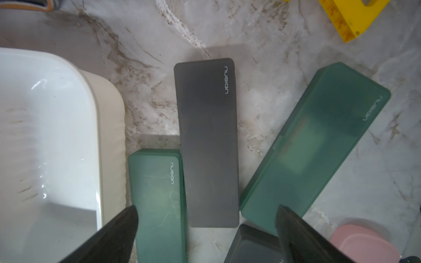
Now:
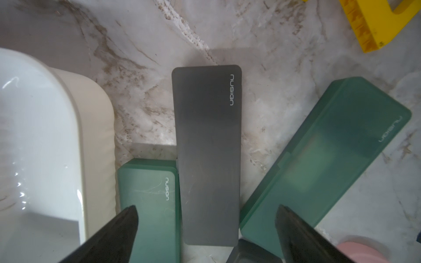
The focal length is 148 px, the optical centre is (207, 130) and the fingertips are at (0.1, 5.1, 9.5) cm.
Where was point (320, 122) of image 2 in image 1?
[308, 106]
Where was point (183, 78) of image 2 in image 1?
[183, 72]
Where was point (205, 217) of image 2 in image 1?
[207, 200]
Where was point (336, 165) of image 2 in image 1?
[326, 145]
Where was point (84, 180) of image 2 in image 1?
[101, 170]
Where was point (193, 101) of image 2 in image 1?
[193, 91]
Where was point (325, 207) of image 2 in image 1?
[318, 186]
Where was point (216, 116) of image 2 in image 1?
[214, 104]
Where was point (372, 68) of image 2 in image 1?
[353, 56]
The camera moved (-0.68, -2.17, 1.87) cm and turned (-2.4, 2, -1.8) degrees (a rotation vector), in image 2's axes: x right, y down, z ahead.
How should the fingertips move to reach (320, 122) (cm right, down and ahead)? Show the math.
Match in image 1: (308, 106)
Lens distortion: small
Corrected for the turn = (308, 106) rotated by (2.4, -2, 1.8) degrees = (302, 103)
Parallax in y = 103 - 122 = -19 px
Pixels from centre = 103 - 130 = -27 px
Depth = (focal length · move down - pixels from centre · move ahead) / parallax = (148 · (-2.17) - (-27) · 1.87) / (-19) = (-321.16 - (-50.49)) / (-19) = -270.67 / (-19) = 14.2 cm
Right of the camera = (x - centre x) · depth / focal length = (320 - 207) · 14.2 / 148 = 10.8 cm
Down from the camera = (y - centre y) · depth / focal length = (122 - 130) · 14.2 / 148 = -0.8 cm
Offset = (right, down, depth) - fingertips = (10.8, -0.8, 14.2) - (0.1, 5.1, 9.5) = (10.7, -5.9, 4.7) cm
Between the fingers? no
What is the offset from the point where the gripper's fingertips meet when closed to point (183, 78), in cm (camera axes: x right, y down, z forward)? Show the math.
Match in image 1: (183, 72)
Lens distortion: small
Corrected for the turn = (183, 72) rotated by (2.4, -2, 1.8) degrees = (179, 64)
Parallax in y = 64 - 78 = -14 px
Pixels from centre = 64 - 130 = -66 px
Depth = (focal length · move down - pixels from centre · move ahead) / parallax = (148 · (-2.17) - (-66) · 1.87) / (-14) = (-321.16 - (-123.42)) / (-14) = -197.74 / (-14) = 14.1 cm
Right of the camera ≈ -2.3 cm
Down from the camera ≈ -4.6 cm
Offset = (right, down, depth) - fingertips = (-2.3, -4.6, 14.1) - (0.1, 5.1, 9.5) = (-2.4, -9.7, 4.6) cm
Between the fingers? no
